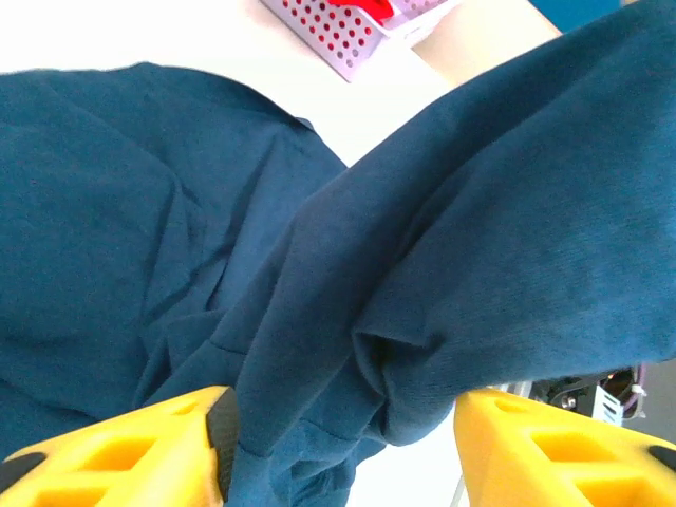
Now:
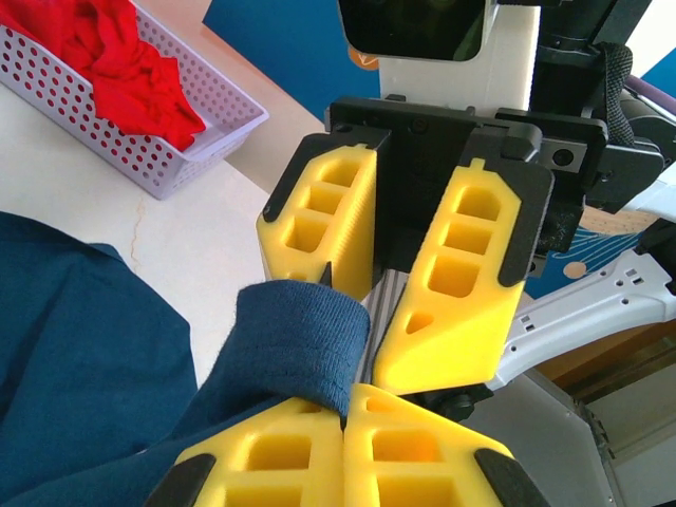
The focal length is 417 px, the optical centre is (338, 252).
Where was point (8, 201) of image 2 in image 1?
[226, 71]
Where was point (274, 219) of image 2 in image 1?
moved
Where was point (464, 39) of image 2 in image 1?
moved
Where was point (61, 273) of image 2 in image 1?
[268, 139]
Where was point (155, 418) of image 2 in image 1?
hidden
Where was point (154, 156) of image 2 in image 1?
[352, 33]
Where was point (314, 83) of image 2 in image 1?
out of view
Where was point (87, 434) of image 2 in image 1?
hidden
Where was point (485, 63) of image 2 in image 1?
out of view
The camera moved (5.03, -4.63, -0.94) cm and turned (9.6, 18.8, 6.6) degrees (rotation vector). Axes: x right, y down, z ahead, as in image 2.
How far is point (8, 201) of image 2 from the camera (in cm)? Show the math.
In image 1: (226, 71)
Lens distortion: small
Corrected for the turn = (226, 71) rotated by (-9.6, -18.8, -6.6) degrees = (51, 151)
Parallax in y = 151 - 201 = -50 px
Pixels from centre = 151 - 252 = -101 px
Depth = (focal length · move down - pixels from centre · move ahead) / parallax = (417 · (-4.63) - (-101) · (-0.94)) / (-50) = (-1930.71 - 94.94) / (-50) = -2025.65 / (-50) = 40.5 cm
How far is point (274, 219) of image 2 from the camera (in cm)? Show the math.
In image 1: it moved, so can't triangulate
Estimated depth ≈ 11.8 cm
